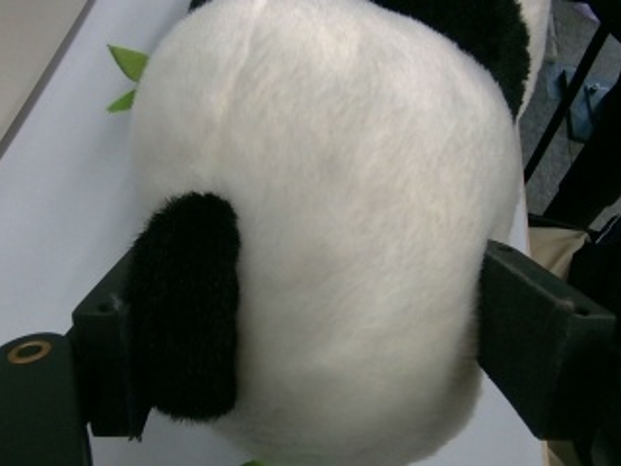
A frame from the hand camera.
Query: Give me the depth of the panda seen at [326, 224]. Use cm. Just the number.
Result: 6.9
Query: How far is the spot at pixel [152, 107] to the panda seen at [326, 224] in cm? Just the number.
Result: 3.8
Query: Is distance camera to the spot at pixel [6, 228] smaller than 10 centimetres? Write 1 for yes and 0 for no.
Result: 0
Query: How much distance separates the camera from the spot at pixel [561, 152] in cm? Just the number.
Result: 121.5
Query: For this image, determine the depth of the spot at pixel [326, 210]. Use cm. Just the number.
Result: 6.9
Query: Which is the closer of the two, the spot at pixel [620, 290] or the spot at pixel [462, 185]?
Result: spot at pixel [462, 185]
